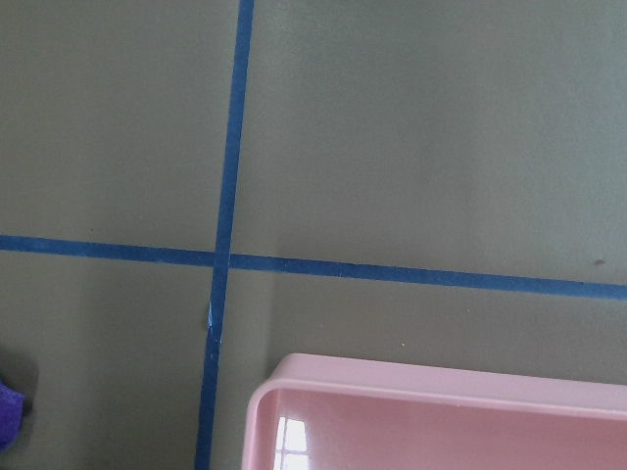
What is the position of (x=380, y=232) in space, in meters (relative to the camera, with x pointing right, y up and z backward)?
(0.045, 0.001, -0.310)

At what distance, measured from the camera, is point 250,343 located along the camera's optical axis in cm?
30.4

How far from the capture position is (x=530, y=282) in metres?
0.311

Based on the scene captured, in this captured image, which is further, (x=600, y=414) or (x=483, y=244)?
(x=483, y=244)

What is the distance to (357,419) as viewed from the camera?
298 mm

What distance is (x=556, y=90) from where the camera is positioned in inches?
12.56

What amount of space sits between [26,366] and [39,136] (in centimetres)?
15.5

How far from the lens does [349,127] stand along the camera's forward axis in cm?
31.3

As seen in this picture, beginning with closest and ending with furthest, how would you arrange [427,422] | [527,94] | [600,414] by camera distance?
1. [600,414]
2. [427,422]
3. [527,94]

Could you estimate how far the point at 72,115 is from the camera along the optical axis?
0.309m

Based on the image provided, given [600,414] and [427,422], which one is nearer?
[600,414]

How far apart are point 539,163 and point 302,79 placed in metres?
0.175

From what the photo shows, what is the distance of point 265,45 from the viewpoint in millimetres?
315

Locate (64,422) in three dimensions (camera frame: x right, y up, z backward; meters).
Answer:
(-0.165, -0.125, -0.298)

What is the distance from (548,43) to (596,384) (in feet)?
0.777

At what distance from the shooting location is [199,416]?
301 millimetres

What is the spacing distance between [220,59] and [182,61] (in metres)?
0.026

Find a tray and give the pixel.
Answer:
(432, 377)
